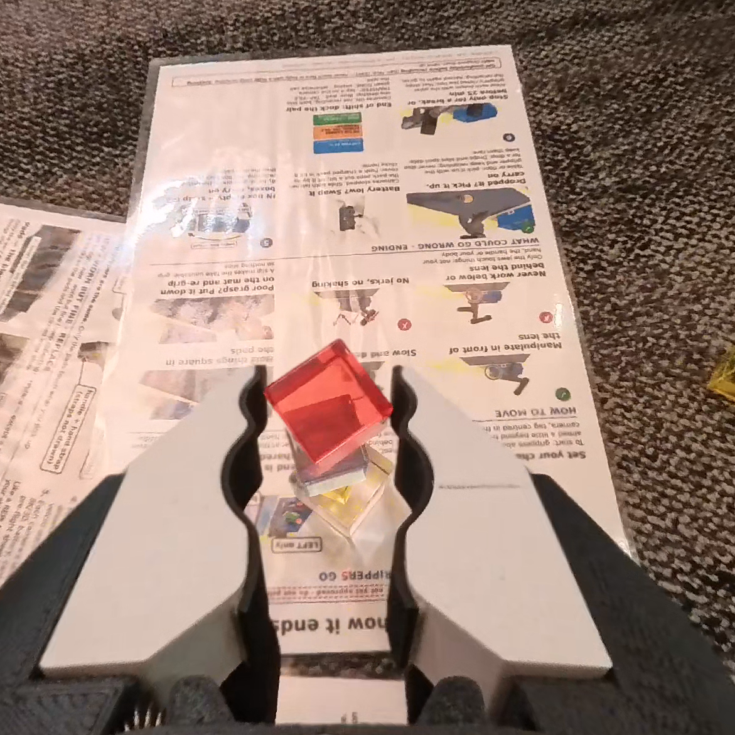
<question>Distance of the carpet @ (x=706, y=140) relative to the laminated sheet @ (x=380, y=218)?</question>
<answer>About 9.5 inches.</answer>
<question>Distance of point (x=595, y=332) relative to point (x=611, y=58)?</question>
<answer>About 9.7 inches.</answer>
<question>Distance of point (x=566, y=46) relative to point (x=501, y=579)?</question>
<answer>About 19.0 inches.</answer>
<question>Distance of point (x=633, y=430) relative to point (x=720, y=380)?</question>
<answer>About 2.3 inches.</answer>
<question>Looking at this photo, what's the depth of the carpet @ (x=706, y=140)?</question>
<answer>About 15.6 inches.</answer>
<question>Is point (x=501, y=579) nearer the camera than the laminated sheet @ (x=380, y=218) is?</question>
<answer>Yep.</answer>
